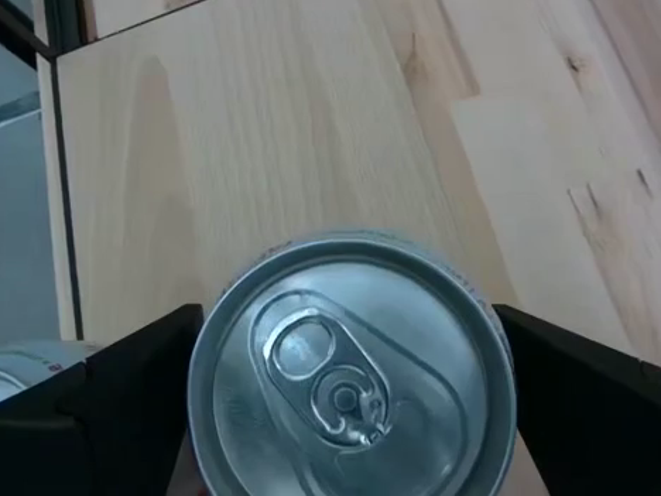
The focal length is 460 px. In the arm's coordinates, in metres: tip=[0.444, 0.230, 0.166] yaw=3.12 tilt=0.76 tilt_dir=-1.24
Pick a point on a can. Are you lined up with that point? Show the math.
Can: at (350, 392)
Where the gripper would land if lowered straight down: (346, 326)
Gap right in the image ≈ 0.005 m
Gap up in the image ≈ -0.016 m
Image right, in the arm's axes = (cos(yaw), sin(yaw)) = (cos(3.12), sin(3.12)) = (-1.000, 0.022)
Image up, in the arm's axes = (-sin(yaw), cos(yaw)) = (-0.022, -1.000)
Move = gap right × image right + gap up × image up = 0.005 × (-1.000, 0.022) + (-0.016) × (-0.022, -1.000) = (-0.005, 0.016) m
Target = tip + move = (0.444, 0.230) + (-0.005, 0.016) = (0.439, 0.246) m
Length of the move = √((-0.005)² + 0.016²) = 0.017 m
Lined up (within 0.02 m)? 0.017 < 0.02, so yes
